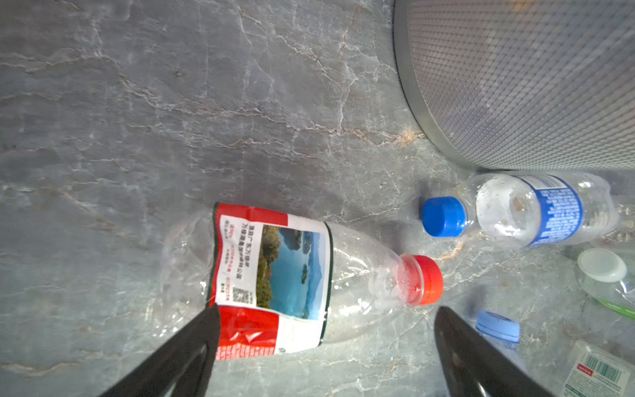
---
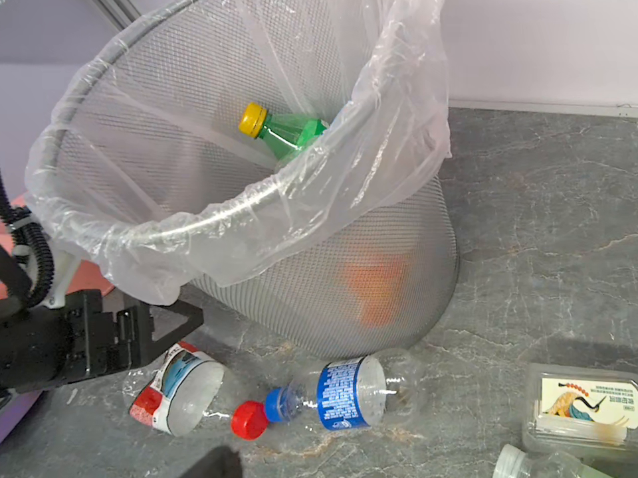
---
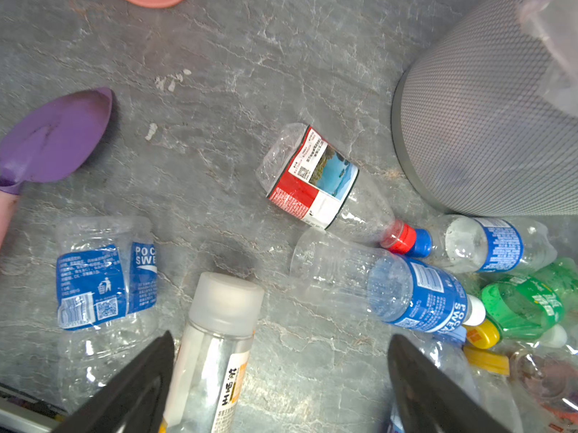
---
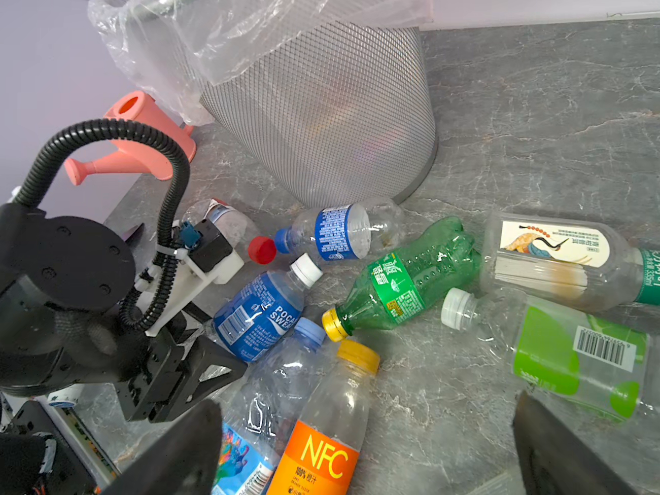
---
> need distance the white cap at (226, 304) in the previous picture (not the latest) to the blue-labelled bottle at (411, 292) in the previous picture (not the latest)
They're about 163mm apart.
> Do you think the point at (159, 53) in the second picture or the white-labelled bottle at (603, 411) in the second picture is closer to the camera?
The white-labelled bottle at (603, 411) in the second picture is the nearer one.
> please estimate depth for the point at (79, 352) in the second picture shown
Depth: 429mm.
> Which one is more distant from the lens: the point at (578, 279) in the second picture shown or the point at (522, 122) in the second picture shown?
The point at (522, 122) in the second picture shown is farther.
